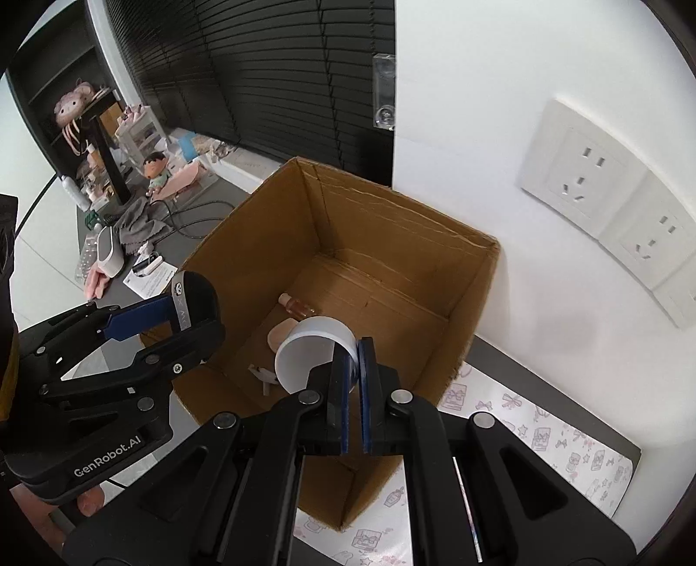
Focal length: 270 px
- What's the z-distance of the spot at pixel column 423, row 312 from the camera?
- Roughly 39.5 centimetres.
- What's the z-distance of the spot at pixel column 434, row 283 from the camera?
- Roughly 34.6 centimetres.
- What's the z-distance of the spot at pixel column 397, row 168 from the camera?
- Roughly 24.9 centimetres.
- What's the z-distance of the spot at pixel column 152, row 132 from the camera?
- Roughly 63.0 centimetres.
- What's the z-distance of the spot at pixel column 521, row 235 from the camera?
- Roughly 20.3 centimetres.
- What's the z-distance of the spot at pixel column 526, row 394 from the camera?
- Roughly 32.5 centimetres.
